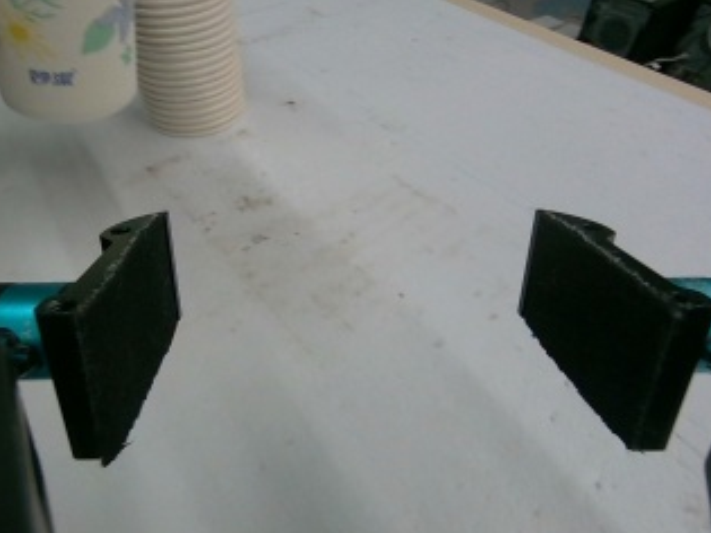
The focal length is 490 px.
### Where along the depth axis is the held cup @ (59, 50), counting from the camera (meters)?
roughly 0.161 meters

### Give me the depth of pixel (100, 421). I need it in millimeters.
roughly 71 millimeters

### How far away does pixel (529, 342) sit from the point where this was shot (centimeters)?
roughly 23.3 centimeters

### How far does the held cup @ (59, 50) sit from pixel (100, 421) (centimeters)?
roughly 14.7 centimeters

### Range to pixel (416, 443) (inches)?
roughly 7.7 inches

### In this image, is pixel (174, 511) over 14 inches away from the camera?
no

